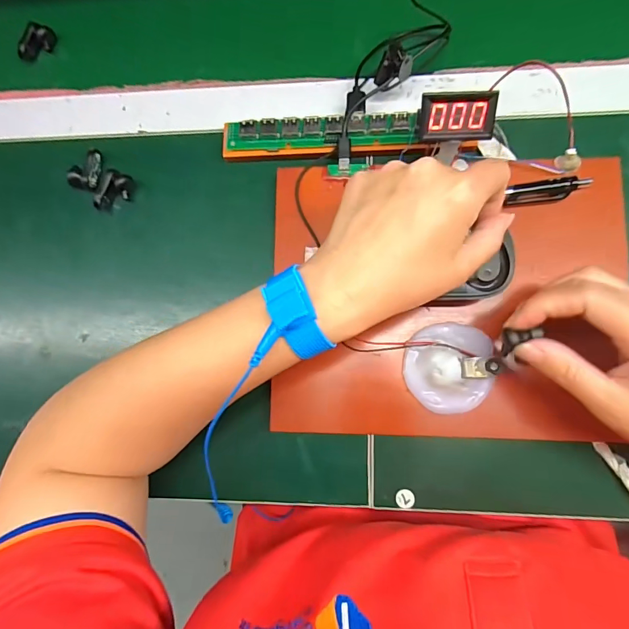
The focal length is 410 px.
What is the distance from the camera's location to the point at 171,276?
335 mm

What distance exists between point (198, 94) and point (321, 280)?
233 millimetres

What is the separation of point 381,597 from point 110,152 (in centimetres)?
37.6

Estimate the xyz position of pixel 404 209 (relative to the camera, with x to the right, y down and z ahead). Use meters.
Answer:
(0.046, -0.055, 0.210)

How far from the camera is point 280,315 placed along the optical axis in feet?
0.677

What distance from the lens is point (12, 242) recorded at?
34.6 cm

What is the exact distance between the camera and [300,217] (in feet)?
1.022

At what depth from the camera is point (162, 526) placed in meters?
0.427

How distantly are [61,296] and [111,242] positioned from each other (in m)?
0.060

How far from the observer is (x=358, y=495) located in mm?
298

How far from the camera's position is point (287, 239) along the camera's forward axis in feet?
1.021

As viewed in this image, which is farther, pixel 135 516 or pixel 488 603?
pixel 135 516

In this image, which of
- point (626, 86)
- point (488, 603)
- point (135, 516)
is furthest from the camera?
point (626, 86)

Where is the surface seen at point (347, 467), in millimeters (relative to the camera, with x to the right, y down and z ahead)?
(25, 114, 303)

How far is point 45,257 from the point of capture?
1.128ft

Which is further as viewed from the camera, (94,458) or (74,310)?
(74,310)

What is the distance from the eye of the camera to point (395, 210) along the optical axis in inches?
8.38

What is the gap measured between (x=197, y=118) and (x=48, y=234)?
0.530ft

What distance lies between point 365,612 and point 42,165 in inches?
15.67

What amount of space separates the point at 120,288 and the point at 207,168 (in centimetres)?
12.3

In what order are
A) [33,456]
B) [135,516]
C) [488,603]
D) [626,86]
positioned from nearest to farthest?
[488,603] → [33,456] → [135,516] → [626,86]

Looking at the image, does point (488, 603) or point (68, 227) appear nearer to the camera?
point (488, 603)

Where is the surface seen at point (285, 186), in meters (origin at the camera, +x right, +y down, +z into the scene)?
(-0.022, -0.099, 0.316)
